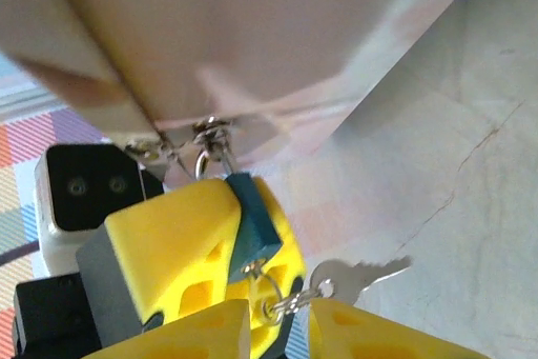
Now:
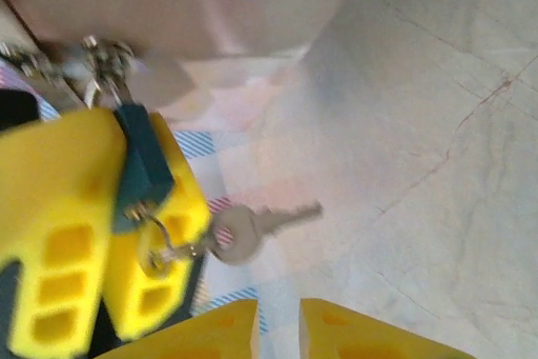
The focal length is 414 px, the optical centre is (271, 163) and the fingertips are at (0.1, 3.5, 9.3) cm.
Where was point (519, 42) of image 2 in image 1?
[500, 95]
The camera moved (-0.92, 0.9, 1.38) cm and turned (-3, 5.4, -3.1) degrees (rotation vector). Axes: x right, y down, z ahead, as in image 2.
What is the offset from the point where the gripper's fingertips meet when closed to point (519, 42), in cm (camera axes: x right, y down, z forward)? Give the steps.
Same point in image 1: (500, 95)
Lens distortion: small
Corrected for the turn = (500, 95) rotated by (3, -5.4, 3.1) degrees = (457, 87)
Disparity in x = 457 − 519 = -62 px
Pixels from centre = 457 − 271 = 186 px
Depth = (focal length × move right − pixels from centre × move ahead) / disparity = (414 × (-0.92) − 186 × 1.38) / (-62) = (-380.88 − 256.68) / (-62) = -637.56 / (-62) = 10.3 cm
Right of the camera = (x − centre x) × depth / focal length = (519 − 271) × 10.3 / 414 = 6.2 cm
Down from the camera = (y − centre y) × depth / focal length = (42 − 163) × 10.3 / 414 = -3.0 cm
Offset = (right, down, depth) − fingertips = (6.2, -3.0, 10.3) − (0.1, 3.5, 9.3) = (6.1, -6.5, 1.0) cm
If I closed now, would that point be between the fingertips? no
